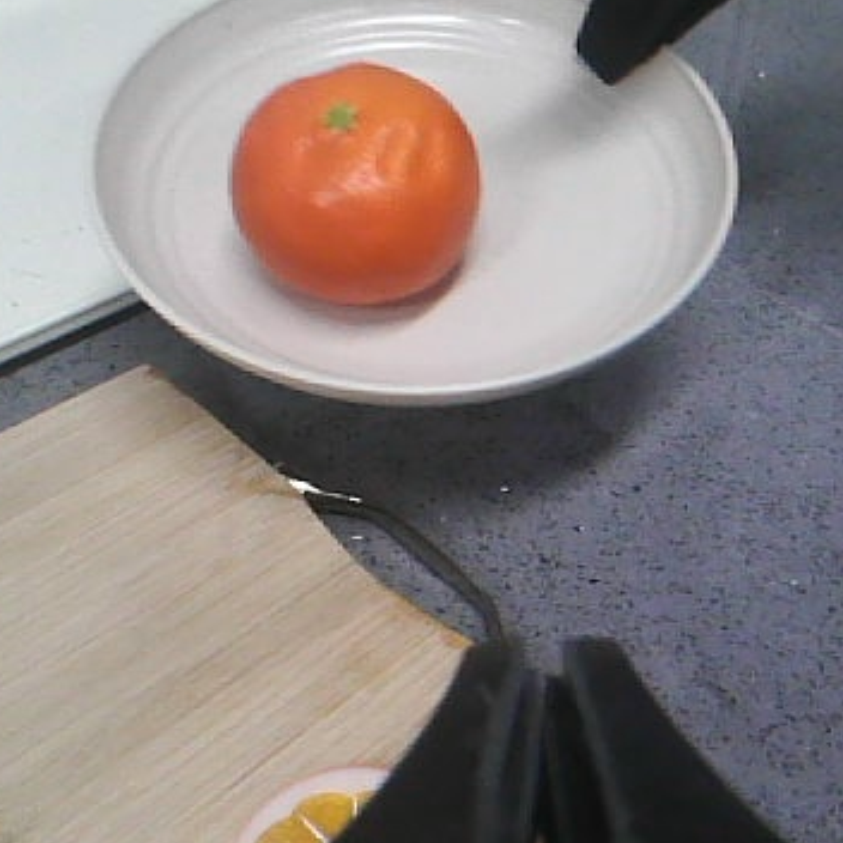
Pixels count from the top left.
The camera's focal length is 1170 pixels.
To grasp the orange at pixel column 358, row 180, the gripper must open about 3 inches.
Straight-line distance, the orange at pixel column 358, row 180 to the plate at pixel column 587, row 238: 3 inches.
